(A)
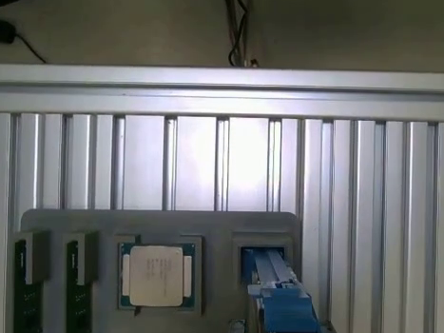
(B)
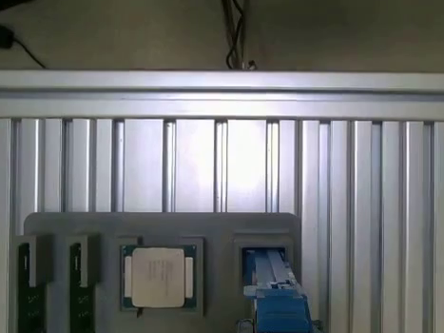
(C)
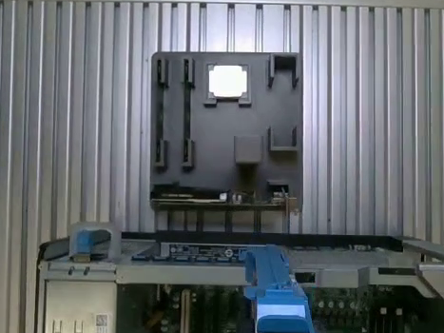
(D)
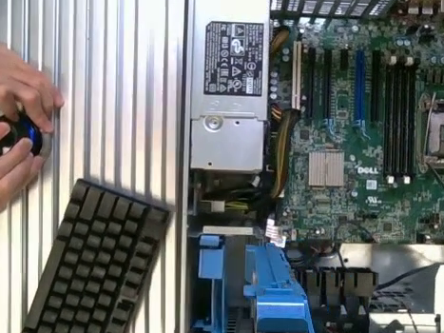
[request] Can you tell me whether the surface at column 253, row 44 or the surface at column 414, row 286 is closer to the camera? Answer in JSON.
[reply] {"answer": "surface at column 253, row 44"}
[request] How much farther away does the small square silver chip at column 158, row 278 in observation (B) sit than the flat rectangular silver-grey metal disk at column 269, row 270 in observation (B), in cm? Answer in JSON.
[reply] {"answer_cm": 10.1}
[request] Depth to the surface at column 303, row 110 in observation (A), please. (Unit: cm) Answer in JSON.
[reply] {"answer_cm": 28.2}
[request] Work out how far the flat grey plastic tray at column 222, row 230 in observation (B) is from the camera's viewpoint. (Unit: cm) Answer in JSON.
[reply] {"answer_cm": 27.5}
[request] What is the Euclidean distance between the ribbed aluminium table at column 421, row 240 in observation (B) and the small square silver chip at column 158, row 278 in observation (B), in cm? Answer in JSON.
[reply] {"answer_cm": 19.8}
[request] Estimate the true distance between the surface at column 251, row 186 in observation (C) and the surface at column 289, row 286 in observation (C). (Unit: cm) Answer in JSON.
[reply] {"answer_cm": 37.4}
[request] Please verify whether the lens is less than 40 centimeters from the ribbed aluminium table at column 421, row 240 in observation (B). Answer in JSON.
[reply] {"answer": true}
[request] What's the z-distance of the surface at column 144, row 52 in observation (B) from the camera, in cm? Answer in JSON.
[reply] {"answer_cm": 118.0}
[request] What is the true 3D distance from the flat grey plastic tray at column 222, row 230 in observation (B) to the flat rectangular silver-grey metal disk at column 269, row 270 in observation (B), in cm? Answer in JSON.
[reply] {"answer_cm": 11.5}
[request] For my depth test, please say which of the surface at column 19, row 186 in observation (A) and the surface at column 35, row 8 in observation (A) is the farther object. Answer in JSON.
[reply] {"answer": "surface at column 35, row 8 in observation (A)"}
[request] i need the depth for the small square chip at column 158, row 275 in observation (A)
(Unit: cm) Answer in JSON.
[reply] {"answer_cm": 25.9}
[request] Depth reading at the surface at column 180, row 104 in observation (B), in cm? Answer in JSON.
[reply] {"answer_cm": 29.3}
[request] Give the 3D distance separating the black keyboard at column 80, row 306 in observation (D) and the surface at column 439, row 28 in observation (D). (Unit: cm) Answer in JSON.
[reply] {"answer_cm": 57.6}
